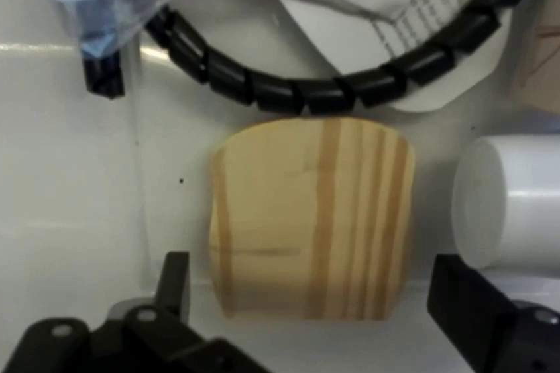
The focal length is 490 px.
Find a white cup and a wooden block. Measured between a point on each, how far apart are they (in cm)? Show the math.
White cup: at (546, 187), depth: about 13.0 cm
Wooden block: at (310, 233), depth: about 17.3 cm
Gap across the image: about 5.7 cm
Depth gap = 17.3 - 13.0 = 4.3 cm
Total distance = sqrt(gap across the image^2 + depth gap^2) = sqrt(5.7^2 + 4.3^2) = 7.1 cm
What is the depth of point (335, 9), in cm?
14.4
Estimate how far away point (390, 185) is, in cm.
16.3
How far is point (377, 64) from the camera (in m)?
0.150
